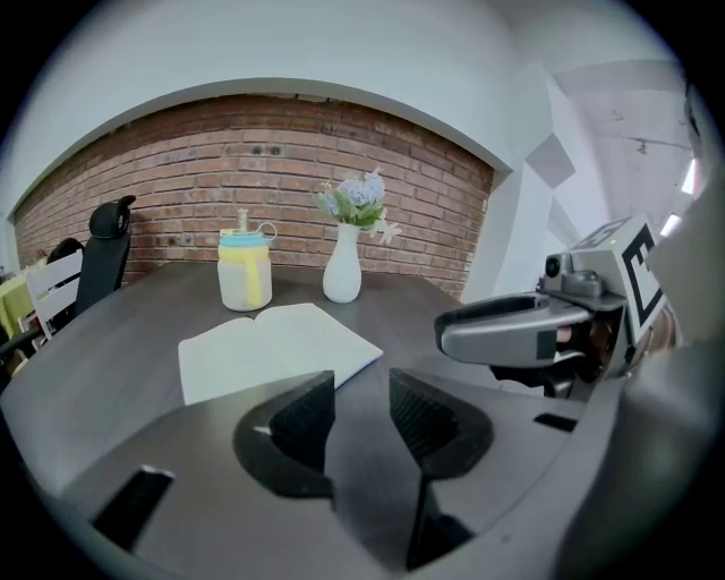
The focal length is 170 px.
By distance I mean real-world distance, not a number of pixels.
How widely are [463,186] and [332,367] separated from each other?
3.191 ft

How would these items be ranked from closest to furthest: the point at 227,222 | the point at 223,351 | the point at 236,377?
the point at 236,377 < the point at 223,351 < the point at 227,222

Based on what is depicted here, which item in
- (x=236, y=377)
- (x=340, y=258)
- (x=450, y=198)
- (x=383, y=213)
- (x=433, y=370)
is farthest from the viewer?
(x=450, y=198)

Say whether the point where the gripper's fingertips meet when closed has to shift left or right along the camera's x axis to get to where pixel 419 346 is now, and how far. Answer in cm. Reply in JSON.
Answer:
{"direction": "right", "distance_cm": 10.8}

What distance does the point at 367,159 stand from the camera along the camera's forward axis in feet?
1.907

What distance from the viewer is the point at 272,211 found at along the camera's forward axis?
0.576 m

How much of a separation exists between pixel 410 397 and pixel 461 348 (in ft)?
0.172

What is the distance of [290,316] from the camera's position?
13.17 inches

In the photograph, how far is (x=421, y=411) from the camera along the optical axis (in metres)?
0.063

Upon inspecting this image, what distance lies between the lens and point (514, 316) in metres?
0.087

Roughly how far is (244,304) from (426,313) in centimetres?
46.6

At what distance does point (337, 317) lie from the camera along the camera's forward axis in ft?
1.265

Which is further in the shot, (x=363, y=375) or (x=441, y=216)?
(x=441, y=216)

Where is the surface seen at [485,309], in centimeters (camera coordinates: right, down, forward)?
(8.7, 1.5, 10.6)

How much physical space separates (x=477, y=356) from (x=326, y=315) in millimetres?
322

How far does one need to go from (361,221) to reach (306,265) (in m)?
0.399

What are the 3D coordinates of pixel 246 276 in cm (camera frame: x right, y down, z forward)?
(-23.3, -2.5, 30.1)

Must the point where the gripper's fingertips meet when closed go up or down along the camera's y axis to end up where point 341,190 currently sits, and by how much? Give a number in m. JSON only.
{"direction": "up", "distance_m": 0.252}

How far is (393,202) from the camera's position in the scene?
2.218ft

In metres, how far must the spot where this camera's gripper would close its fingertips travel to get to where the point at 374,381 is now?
0.155

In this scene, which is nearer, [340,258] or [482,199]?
[340,258]

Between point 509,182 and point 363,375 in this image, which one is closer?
point 363,375

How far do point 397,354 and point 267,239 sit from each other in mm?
361

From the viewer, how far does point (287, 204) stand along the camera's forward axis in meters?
0.581

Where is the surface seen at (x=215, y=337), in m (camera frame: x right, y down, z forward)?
(-0.253, 0.082, 0.234)

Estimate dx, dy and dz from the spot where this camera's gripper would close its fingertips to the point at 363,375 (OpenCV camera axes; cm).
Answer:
(-0.9, 8.0, 13.7)

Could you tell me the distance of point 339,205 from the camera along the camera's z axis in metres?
0.342
